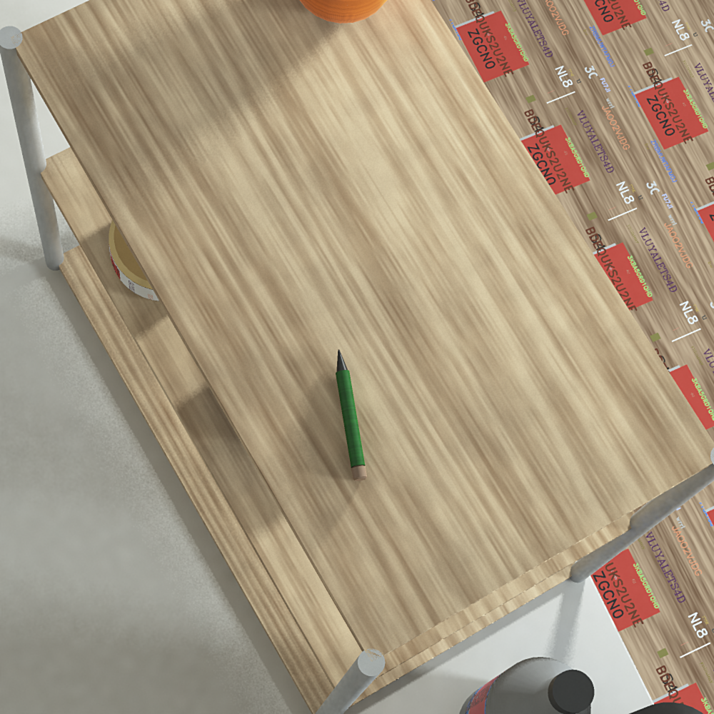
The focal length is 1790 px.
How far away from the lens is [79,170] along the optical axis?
1.411 meters

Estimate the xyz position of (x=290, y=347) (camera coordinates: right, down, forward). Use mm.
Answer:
(-43, -6, 1156)

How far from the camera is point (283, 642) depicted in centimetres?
153.9

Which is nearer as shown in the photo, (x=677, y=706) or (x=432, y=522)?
(x=432, y=522)

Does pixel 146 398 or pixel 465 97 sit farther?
pixel 146 398

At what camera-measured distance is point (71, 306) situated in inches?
63.71

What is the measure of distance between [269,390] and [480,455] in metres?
0.142

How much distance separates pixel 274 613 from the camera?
5.070ft

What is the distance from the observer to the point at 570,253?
3.913 ft

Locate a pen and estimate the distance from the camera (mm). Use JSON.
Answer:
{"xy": [350, 420], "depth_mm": 1136}

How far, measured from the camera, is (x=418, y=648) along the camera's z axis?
132.8cm

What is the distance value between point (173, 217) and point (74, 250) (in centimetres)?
46.8

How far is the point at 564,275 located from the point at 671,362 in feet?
4.489

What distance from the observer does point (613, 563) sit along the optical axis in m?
2.430

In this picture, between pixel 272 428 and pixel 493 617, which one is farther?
pixel 493 617

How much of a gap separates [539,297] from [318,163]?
172 mm

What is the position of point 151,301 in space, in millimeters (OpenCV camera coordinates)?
(-159, -43, 1385)

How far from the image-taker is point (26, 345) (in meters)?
1.604
